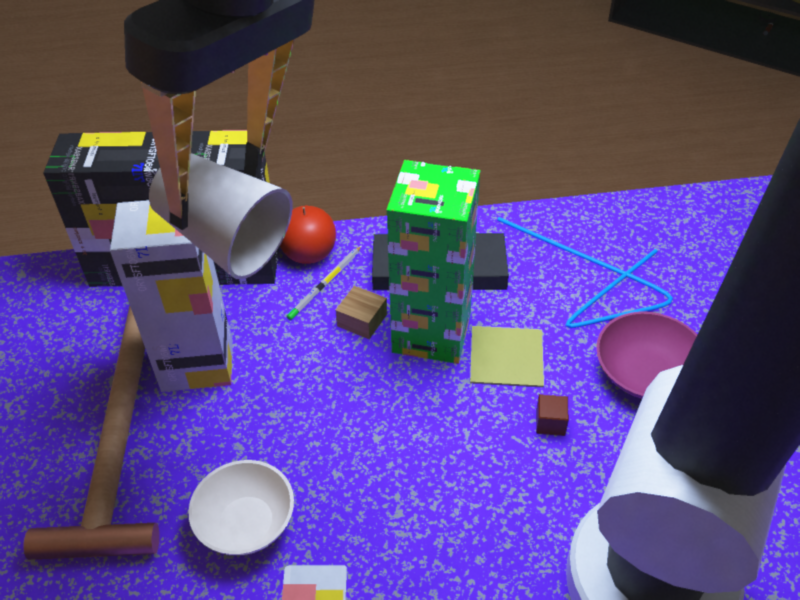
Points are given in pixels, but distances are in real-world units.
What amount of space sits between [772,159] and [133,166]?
1798mm

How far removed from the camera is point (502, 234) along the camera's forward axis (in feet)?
3.319

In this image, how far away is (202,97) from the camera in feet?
7.935

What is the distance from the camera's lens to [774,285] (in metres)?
0.435

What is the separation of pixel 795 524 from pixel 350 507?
0.400 metres

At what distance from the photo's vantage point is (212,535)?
0.779m

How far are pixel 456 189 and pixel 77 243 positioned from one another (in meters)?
0.427

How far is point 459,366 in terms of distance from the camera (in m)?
0.915

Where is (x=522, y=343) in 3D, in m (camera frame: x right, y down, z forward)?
(0.129, 0.046, 0.929)

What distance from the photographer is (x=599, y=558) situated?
0.733m

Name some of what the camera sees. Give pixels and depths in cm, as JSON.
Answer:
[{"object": "block", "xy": [361, 312], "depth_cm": 93.0}, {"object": "tile", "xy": [507, 356], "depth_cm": 91.8}]

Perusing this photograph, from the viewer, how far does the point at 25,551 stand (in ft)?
2.496

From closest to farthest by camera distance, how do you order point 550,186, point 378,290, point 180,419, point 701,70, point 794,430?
1. point 794,430
2. point 180,419
3. point 378,290
4. point 550,186
5. point 701,70

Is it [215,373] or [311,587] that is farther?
[215,373]

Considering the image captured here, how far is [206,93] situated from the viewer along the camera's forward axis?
243.1cm

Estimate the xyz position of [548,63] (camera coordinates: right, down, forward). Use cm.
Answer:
(42.1, -67.1, 250.4)

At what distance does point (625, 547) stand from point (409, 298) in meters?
0.330

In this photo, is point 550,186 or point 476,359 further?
point 550,186
